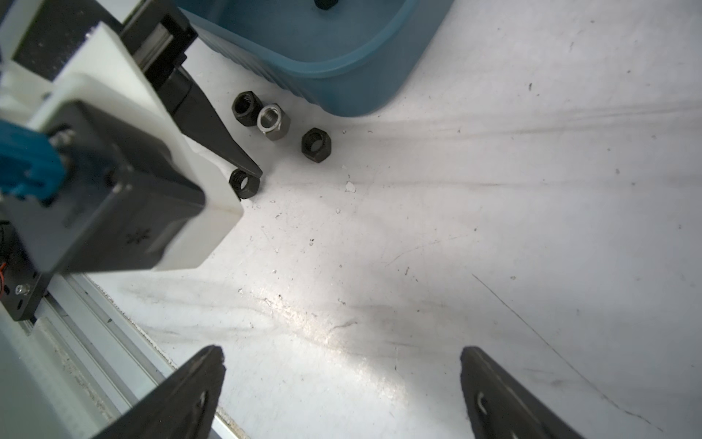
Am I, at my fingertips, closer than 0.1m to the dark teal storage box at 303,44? Nope
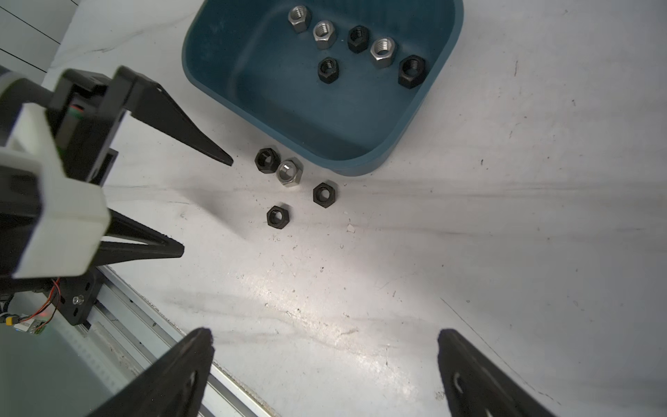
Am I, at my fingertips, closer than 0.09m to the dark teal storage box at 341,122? Nope
